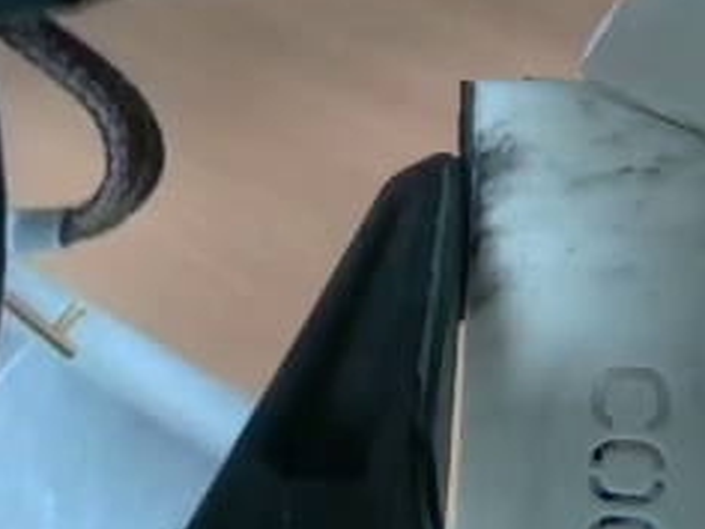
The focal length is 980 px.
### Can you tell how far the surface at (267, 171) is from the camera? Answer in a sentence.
I'd estimate 52.4 centimeters.

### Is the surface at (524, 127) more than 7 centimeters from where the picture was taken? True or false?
True

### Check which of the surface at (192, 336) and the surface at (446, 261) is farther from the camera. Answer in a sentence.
The more distant is the surface at (192, 336).

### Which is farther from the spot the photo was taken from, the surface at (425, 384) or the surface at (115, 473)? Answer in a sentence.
I'd go with the surface at (115, 473).

